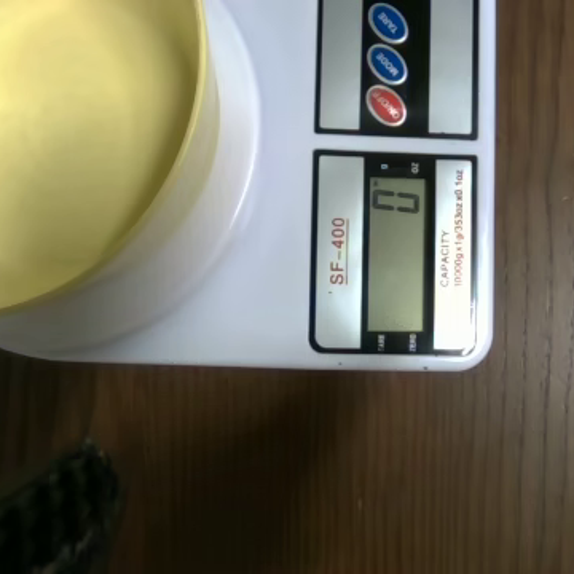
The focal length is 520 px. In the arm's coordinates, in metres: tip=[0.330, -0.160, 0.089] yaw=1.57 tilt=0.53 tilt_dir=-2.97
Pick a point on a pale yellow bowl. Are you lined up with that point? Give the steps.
Pale yellow bowl: pixel (27, 106)
Going straight down, the gripper lands at: (382, 397)
Offset right in the picture ≈ -0.110 m
Offset up in the picture ≈ 0.094 m
Picture right, in the arm's axes = (cos(yaw), sin(yaw)) = (cos(1.57), sin(1.57)) = (0.001, 1.000)
Picture up, in the arm's axes = (-sin(yaw), cos(yaw)) = (-1.000, 0.001)
Move = offset right × picture right + offset up × picture up = -0.110 × (0.001, 1.000) + 0.094 × (-1.000, 0.001) = (-0.094, -0.110) m
Target = tip + move = (0.330, -0.160) + (-0.094, -0.110) = (0.236, -0.270) m
Distance to move = √((-0.094)² + (-0.110)²) = 0.145 m
Lined up (within 0.02 m)? 0.145 ≥ 0.02, so no
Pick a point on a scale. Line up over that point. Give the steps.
Scale: pixel (321, 270)
Going straight down, the gripper lands at: (382, 397)
Offset right in the picture ≈ -0.019 m
Offset up in the picture ≈ 0.045 m
Picture right, in the arm's axes = (cos(yaw), sin(yaw)) = (cos(1.57), sin(1.57)) = (0.001, 1.000)
Picture up, in the arm's axes = (-sin(yaw), cos(yaw)) = (-1.000, 0.001)
Move = offset right × picture right + offset up × picture up = -0.019 × (0.001, 1.000) + 0.045 × (-1.000, 0.001) = (-0.045, -0.019) m
Target = tip + move = (0.330, -0.160) + (-0.045, -0.019) = (0.285, -0.179) m
Distance to move = √((-0.045)² + (-0.019)²) = 0.049 m
Lined up before moving (within 0.02 m)? 0.049 ≥ 0.02, so no
